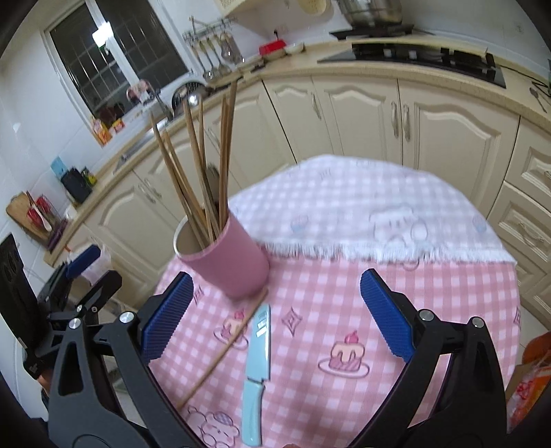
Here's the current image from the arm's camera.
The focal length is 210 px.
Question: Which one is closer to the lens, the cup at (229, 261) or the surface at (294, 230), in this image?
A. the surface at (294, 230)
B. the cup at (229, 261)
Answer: B

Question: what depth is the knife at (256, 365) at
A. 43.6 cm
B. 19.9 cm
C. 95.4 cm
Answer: B

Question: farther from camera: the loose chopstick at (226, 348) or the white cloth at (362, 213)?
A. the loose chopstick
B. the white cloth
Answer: B

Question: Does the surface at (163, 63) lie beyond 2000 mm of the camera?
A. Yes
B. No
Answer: B

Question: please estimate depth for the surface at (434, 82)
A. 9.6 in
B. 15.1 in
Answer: B

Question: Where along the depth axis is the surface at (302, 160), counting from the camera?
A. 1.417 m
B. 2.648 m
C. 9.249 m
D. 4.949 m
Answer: A

